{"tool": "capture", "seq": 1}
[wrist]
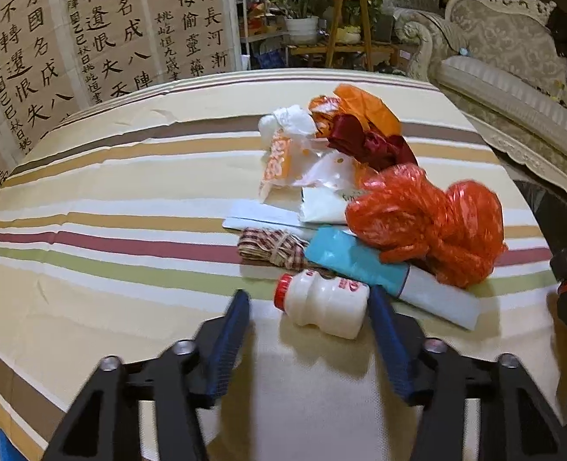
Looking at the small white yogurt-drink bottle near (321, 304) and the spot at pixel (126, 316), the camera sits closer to the small white yogurt-drink bottle near (321, 304).
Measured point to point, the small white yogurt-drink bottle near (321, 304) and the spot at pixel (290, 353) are 3.1 centimeters apart.
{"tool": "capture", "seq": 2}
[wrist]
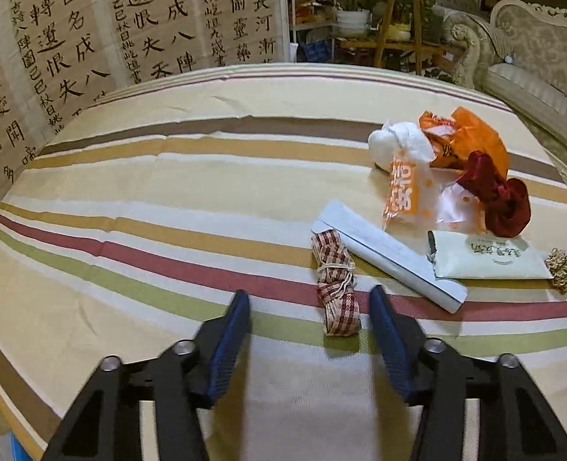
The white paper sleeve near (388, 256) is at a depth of 12.9 centimeters.
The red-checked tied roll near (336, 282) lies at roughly 12.2 centimeters from the camera.
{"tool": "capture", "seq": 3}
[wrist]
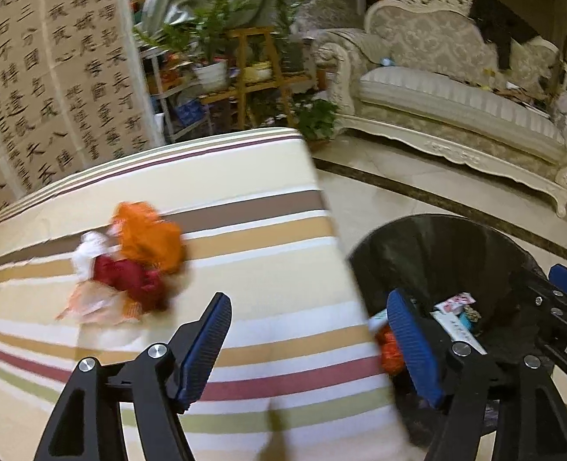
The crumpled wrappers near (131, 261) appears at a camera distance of 17.1 centimeters.
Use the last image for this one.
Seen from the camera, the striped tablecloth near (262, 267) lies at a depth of 19.3 centimeters.
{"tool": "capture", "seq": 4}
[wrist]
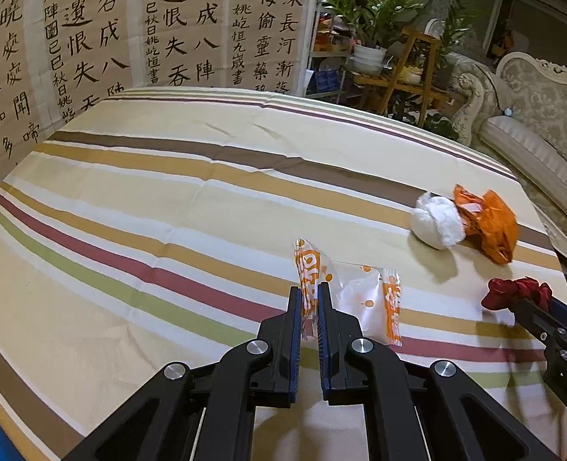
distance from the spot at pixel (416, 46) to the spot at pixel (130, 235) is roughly 133.8 centimeters
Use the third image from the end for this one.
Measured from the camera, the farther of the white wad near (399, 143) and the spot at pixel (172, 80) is the spot at pixel (172, 80).
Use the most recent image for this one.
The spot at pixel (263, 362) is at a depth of 7.5 centimeters.
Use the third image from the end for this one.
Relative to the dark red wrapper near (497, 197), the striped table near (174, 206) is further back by 6.2 centimeters.
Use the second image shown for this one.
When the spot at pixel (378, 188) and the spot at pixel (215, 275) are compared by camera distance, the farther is the spot at pixel (378, 188).
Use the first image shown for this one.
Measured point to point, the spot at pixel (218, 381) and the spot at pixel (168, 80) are 104.2 centimeters apart.
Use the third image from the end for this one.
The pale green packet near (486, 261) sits 11.3 centimeters from the camera.
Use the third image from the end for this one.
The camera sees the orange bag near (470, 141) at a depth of 14.2 centimeters.
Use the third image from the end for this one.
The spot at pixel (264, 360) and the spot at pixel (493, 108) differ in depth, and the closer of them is the spot at pixel (264, 360).
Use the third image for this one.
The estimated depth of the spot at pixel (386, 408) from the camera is 11.1 centimeters.
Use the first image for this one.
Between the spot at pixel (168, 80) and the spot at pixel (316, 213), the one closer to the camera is the spot at pixel (316, 213).
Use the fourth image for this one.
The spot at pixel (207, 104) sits 35.6 centimeters from the camera.
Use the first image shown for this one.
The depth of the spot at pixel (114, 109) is 35.7 centimeters.
